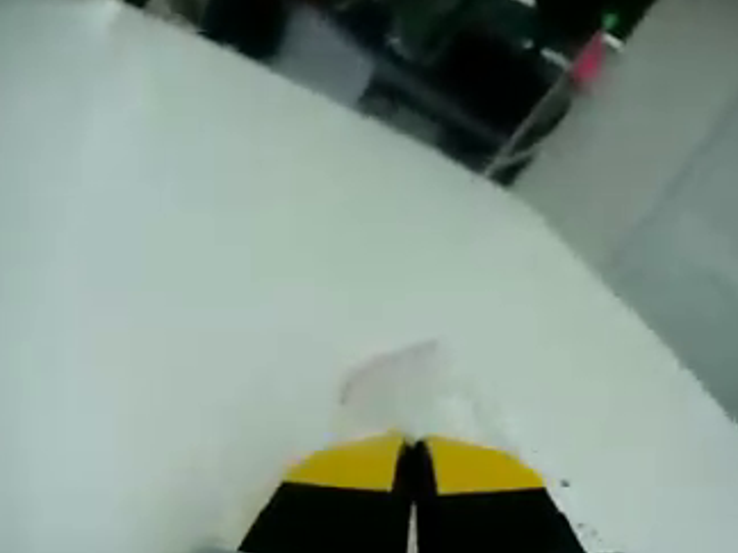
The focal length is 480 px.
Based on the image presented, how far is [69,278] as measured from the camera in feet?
0.479

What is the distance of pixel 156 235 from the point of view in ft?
0.638

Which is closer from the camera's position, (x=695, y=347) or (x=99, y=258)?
(x=99, y=258)

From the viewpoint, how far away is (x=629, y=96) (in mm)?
2340

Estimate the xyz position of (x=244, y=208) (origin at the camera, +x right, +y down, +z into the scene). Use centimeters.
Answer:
(-6.9, -3.7, 25.8)

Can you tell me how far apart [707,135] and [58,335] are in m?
2.771

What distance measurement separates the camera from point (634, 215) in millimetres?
2309

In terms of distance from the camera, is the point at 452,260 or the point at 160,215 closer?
the point at 160,215

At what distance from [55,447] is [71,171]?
0.132 m

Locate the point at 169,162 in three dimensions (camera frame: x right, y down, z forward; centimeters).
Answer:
(-11.1, -6.0, 24.4)

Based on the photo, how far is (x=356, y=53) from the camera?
192.9cm

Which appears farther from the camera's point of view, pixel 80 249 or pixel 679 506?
pixel 679 506

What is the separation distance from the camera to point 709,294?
1.971 metres

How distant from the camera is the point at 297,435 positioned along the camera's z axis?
16.1cm

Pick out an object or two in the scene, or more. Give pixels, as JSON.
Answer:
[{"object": "resealable bag", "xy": [397, 378]}]

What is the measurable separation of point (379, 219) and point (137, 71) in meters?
0.218

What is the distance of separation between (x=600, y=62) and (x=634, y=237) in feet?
3.621

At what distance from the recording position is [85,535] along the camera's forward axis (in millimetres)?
90
